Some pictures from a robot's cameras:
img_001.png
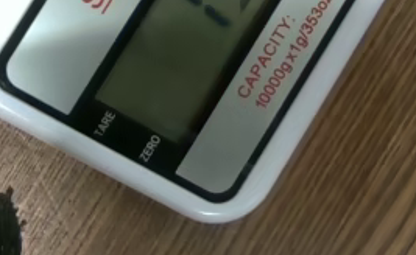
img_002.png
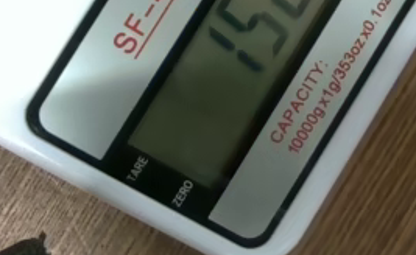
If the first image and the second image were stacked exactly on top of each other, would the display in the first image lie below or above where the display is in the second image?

above

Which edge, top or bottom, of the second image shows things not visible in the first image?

top

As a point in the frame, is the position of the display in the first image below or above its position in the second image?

above

